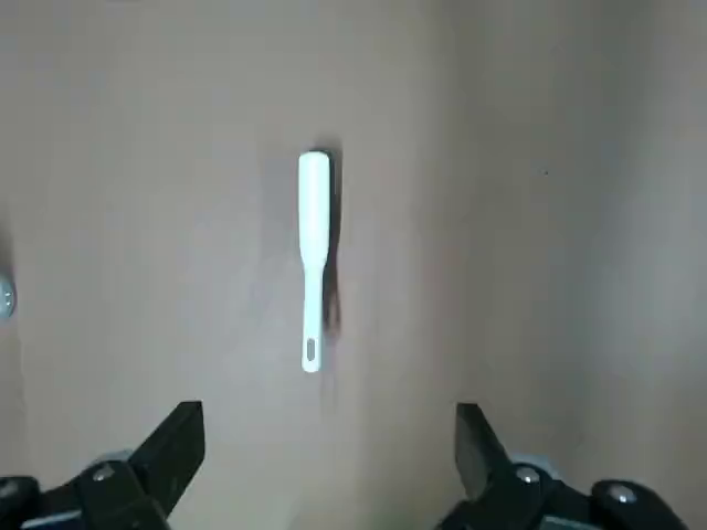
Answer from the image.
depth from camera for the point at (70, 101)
58.1 centimeters
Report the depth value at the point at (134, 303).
61.9 centimeters
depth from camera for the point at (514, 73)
55.9 centimeters
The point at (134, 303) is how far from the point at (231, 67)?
35.8 centimeters
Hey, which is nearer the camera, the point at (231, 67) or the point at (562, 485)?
The point at (562, 485)
